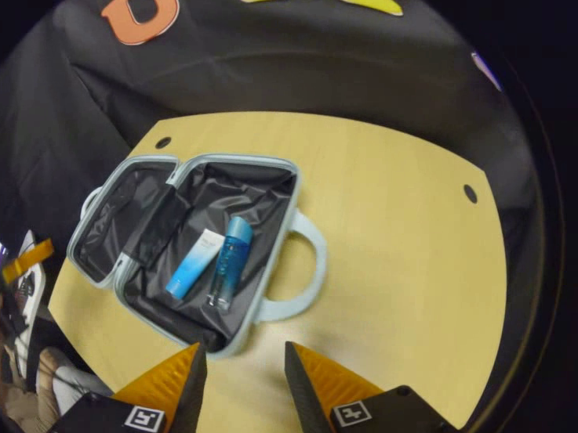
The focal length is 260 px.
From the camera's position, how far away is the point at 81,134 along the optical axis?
516mm

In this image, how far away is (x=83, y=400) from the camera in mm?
41

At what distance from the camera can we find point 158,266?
0.38m

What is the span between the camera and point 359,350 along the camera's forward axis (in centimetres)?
26.6

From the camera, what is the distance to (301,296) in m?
0.31

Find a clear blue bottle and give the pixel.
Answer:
[229,263]

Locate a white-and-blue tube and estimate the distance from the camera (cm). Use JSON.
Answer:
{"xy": [194, 264], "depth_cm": 36.3}

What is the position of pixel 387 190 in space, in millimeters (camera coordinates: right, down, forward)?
(174, -54, 410)

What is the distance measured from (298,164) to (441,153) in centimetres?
33.0

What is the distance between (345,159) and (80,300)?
25.67 inches

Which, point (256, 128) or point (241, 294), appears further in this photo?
point (256, 128)

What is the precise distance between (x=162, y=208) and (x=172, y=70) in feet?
1.76

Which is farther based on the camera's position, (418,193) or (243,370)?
(418,193)

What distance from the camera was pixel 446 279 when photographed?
301 millimetres

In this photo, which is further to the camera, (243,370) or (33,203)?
(33,203)

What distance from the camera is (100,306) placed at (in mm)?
352

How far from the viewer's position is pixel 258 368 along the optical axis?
272mm

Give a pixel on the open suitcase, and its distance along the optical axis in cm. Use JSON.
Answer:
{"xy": [209, 193], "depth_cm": 45.6}

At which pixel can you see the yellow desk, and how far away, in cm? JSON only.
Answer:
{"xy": [405, 271], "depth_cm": 32.1}

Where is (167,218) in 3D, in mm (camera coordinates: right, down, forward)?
(-215, -1, 405)

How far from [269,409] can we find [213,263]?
26.4cm
